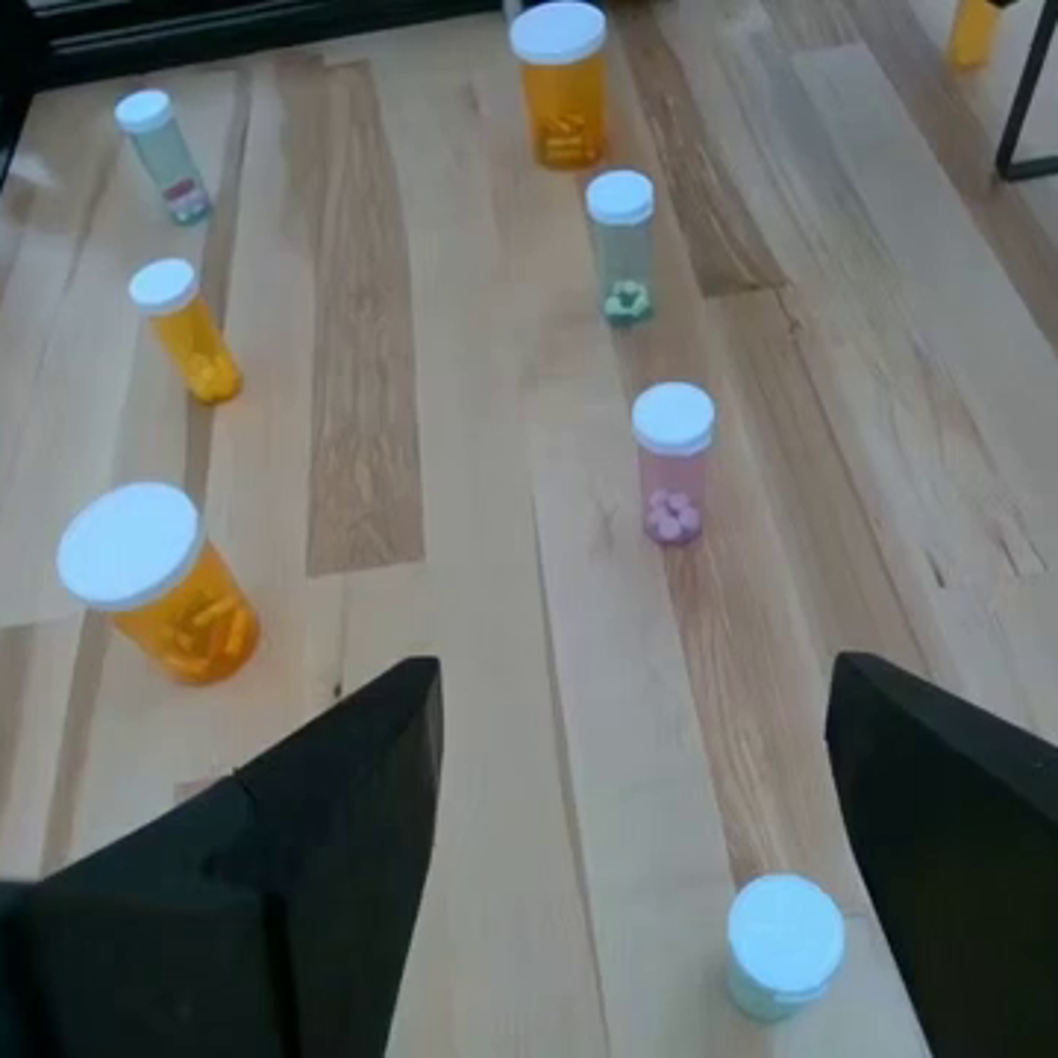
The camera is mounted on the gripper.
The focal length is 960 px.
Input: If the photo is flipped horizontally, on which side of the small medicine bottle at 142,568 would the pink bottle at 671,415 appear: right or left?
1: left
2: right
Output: 1
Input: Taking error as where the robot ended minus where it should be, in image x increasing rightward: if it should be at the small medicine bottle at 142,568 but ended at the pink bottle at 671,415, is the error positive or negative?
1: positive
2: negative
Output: 1
